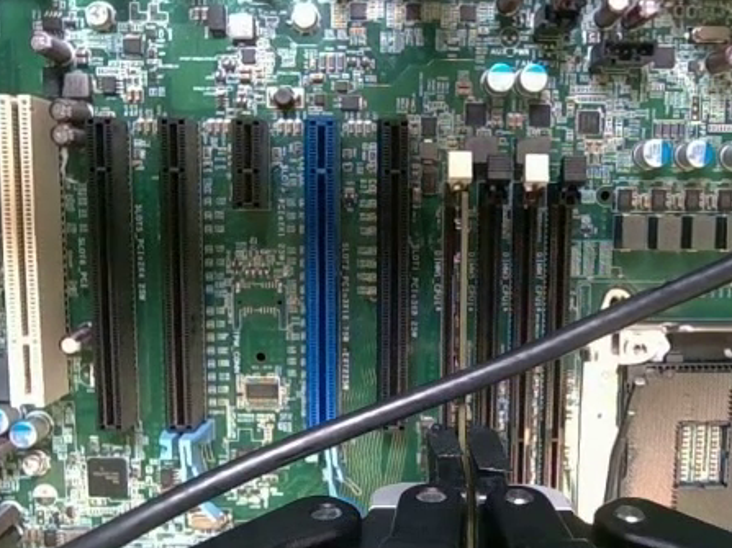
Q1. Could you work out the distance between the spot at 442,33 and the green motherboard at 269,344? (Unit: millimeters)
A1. 105 millimeters

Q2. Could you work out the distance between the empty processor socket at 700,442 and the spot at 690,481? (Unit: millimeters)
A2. 13 millimeters

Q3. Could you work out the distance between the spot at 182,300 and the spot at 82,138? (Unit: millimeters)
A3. 53 millimeters

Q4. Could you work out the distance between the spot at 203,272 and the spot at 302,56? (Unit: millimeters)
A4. 69 millimeters

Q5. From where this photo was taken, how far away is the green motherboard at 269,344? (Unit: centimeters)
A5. 19.6 centimeters

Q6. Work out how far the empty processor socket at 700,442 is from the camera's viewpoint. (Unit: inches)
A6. 7.5 inches

